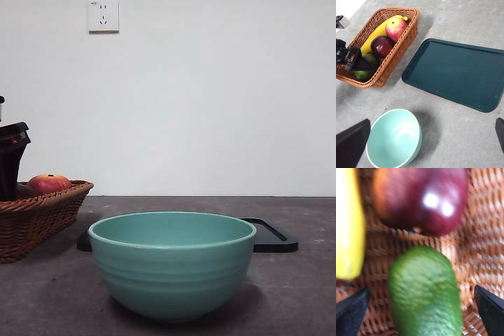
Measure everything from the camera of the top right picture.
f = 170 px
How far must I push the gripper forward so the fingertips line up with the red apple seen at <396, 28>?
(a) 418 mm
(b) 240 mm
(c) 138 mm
a
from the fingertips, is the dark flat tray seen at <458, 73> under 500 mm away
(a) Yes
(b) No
a
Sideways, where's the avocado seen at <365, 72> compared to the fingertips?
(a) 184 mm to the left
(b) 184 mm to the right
a
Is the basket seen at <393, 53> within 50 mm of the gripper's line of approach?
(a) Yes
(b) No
b
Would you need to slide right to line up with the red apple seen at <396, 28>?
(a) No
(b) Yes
a
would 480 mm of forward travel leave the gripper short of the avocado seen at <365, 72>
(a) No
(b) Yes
a
